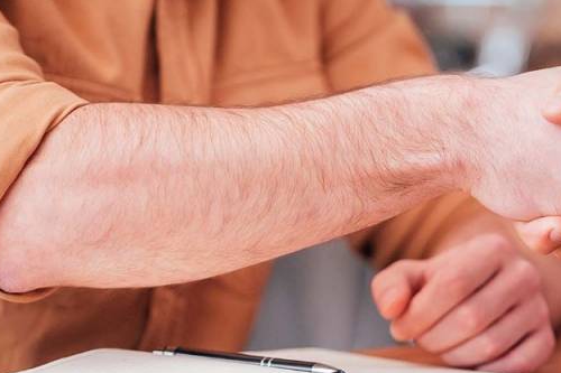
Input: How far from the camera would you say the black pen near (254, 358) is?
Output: 101.6 cm
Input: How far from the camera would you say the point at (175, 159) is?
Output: 103.0 cm
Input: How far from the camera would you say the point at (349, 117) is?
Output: 108.0 cm
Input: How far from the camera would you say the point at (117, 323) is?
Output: 121.8 cm
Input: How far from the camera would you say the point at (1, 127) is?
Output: 100.6 cm
